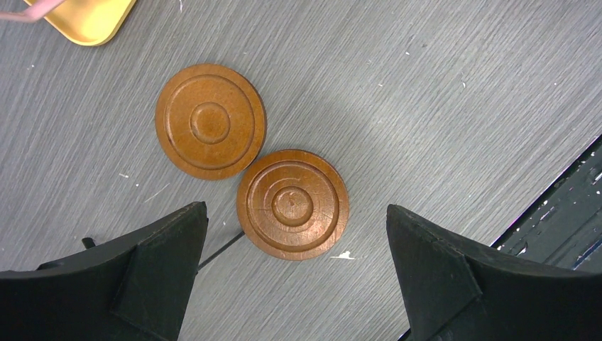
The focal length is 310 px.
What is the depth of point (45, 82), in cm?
31.8
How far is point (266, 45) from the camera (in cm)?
28.2
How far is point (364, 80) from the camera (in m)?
0.276
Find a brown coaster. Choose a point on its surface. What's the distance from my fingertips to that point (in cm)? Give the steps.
Where the fingertips would meet: at (295, 209), depth ≈ 14.9 cm
Brown coaster: at (209, 116), depth ≈ 29.5 cm
Forward = object depth - fingertip depth = 29.5 - 14.9 = 14.6 cm
Right of the fingertips ≈ -8.5 cm
Down from the fingertips ≈ -7.1 cm
Straight-line distance = sqrt(forward^2 + right^2 + down^2) = sqrt(14.6^2 + (-8.5)^2 + (-7.1)^2) = 18.3 cm
